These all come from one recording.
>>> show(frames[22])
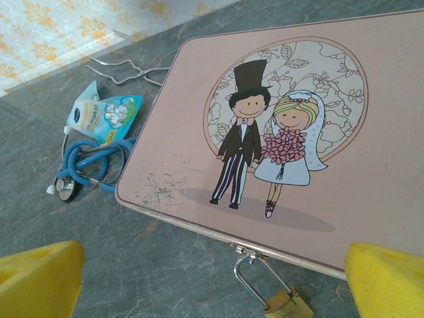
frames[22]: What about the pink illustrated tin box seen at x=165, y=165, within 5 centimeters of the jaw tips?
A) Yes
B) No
B
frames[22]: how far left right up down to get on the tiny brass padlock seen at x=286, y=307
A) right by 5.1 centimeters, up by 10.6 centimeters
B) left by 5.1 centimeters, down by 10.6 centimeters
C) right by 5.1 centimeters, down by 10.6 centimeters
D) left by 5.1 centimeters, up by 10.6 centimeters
C
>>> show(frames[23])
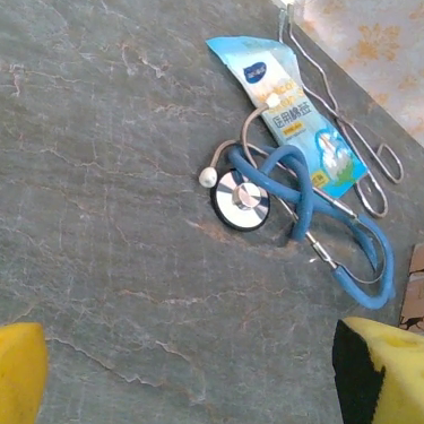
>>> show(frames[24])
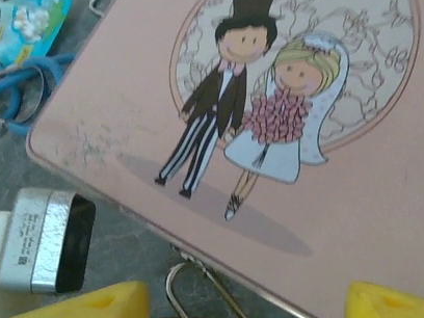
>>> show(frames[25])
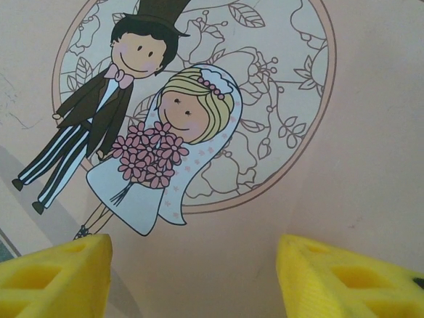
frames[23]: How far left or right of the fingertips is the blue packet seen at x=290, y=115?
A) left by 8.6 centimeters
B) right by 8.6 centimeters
B
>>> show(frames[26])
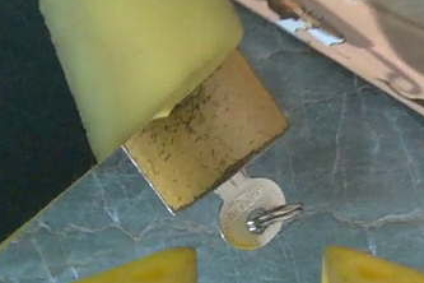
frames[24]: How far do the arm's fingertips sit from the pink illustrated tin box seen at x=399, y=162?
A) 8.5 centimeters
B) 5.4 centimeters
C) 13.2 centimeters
A
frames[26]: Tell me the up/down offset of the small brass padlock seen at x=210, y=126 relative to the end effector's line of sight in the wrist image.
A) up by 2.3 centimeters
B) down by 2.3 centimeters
A
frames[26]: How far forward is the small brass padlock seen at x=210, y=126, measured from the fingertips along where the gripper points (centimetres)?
1.4 centimeters
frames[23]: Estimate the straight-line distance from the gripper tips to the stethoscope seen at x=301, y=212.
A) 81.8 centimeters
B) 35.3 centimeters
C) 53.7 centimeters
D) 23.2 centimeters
D
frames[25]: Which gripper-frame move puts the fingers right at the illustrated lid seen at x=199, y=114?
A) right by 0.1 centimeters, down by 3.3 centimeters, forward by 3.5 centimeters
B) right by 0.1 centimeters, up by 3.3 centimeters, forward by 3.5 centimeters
B
